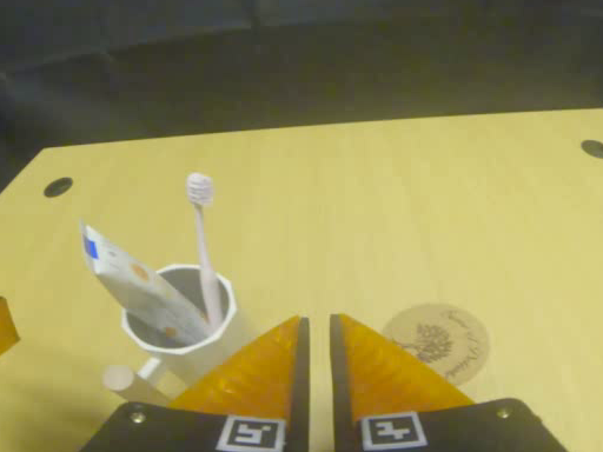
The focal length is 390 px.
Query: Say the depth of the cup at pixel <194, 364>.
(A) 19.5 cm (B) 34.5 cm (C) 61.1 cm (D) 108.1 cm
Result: (A)
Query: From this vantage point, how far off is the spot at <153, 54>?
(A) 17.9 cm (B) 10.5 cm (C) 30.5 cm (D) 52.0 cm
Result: (D)
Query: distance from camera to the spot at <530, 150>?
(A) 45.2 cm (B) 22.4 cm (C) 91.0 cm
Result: (A)
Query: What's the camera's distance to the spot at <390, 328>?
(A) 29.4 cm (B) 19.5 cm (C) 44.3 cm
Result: (A)
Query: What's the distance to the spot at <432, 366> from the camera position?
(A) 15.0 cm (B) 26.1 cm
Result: (B)
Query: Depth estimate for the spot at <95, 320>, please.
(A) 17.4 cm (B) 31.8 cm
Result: (B)
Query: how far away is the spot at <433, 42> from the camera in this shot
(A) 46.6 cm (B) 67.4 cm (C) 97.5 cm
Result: (A)
